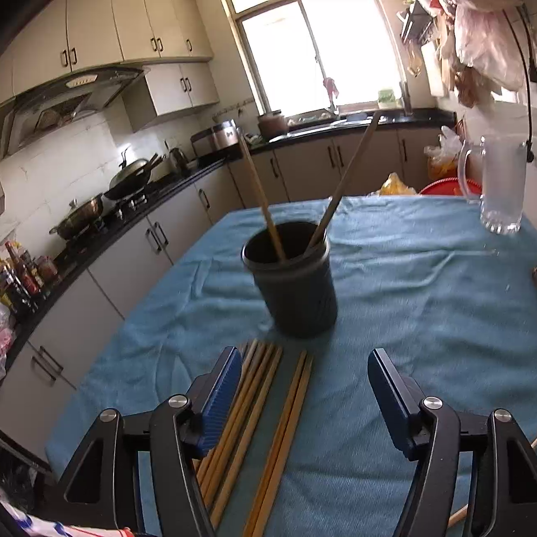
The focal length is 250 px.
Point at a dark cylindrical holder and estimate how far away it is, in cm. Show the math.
Position in the image: (298, 291)
Edge pixels: (263, 296), (328, 261)
Size in the image = √((328 - 263)² + (296 - 261)²) = 74 px
Actual size ≈ 7.0 cm
Distance from the camera = focal length × actual size / size in the image = 250 × 7.0 / 74 = 23.6 cm
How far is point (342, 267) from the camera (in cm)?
34.8
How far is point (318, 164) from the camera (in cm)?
137.9
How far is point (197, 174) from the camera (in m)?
1.288
